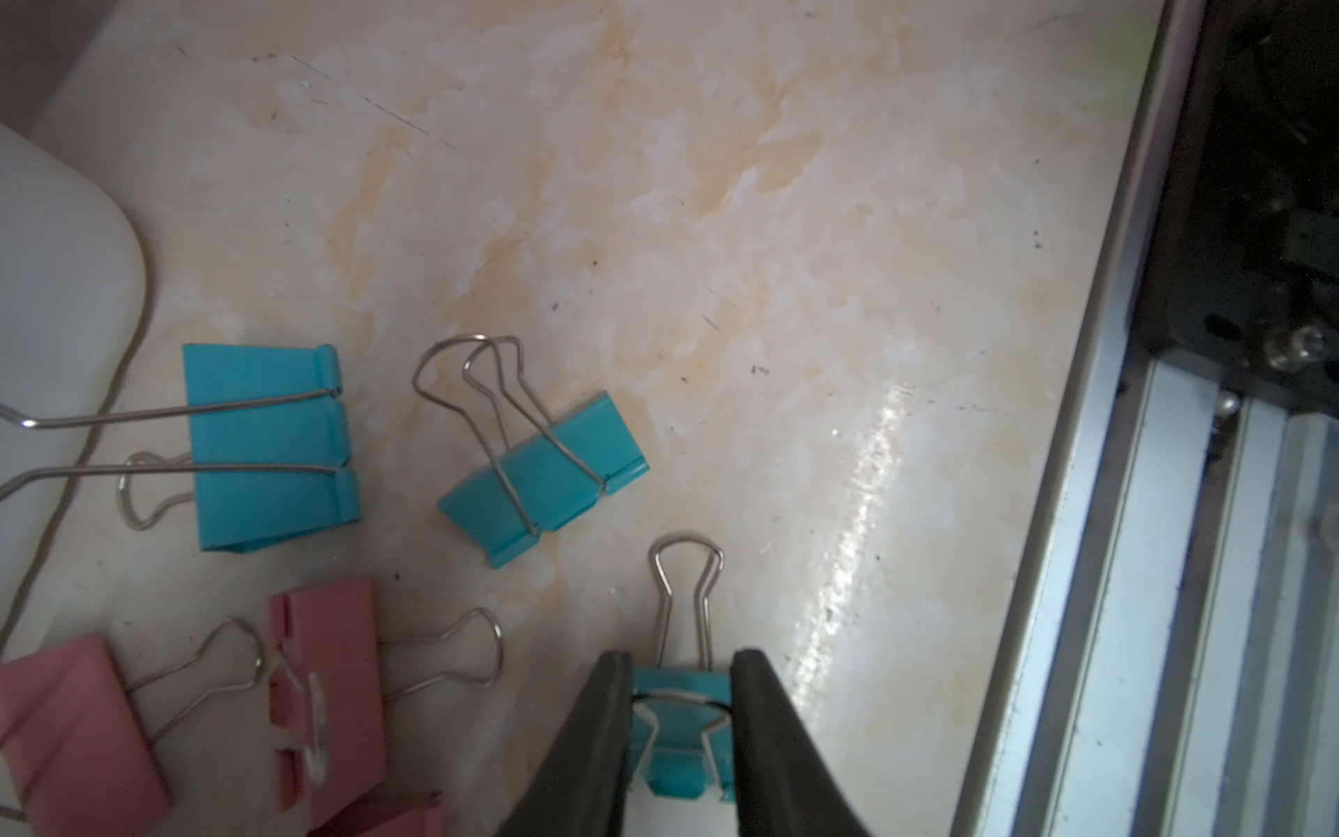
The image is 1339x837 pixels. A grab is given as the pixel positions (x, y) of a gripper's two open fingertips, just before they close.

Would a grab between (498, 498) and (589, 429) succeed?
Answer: No

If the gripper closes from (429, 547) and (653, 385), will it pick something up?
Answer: Yes

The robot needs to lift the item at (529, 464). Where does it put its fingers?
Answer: [[453, 549], [649, 414]]

